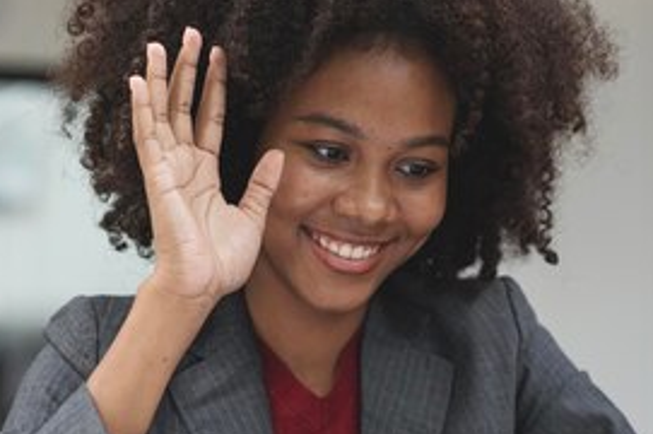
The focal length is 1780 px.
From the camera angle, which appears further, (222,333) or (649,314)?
(649,314)

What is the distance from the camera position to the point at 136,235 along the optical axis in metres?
1.86

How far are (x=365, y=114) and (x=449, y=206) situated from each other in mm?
254

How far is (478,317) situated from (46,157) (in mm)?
4478

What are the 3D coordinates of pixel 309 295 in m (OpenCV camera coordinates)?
(-0.02, 0.08, 1.73)

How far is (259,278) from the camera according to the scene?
1.80 meters

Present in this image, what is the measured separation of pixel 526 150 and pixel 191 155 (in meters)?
0.42

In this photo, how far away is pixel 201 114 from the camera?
167 centimetres

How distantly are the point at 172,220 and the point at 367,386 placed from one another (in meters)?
0.31

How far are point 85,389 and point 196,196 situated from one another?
0.22 meters

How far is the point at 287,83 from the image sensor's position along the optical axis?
5.70ft

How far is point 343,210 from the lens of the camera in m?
1.70

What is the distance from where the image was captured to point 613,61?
196 centimetres

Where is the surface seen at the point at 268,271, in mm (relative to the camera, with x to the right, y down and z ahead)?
(-58, 54, 1787)

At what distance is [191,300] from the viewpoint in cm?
154

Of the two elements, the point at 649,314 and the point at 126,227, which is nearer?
the point at 126,227

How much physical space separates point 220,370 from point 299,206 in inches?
6.8

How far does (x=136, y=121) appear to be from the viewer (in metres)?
1.59

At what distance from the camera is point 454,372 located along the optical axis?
179cm

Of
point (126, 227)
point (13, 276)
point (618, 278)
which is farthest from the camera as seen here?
point (13, 276)

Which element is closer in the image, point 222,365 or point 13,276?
point 222,365

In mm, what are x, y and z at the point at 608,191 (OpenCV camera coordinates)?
(751, -68, 4717)

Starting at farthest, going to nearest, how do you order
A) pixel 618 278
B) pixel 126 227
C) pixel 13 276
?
pixel 13 276, pixel 618 278, pixel 126 227
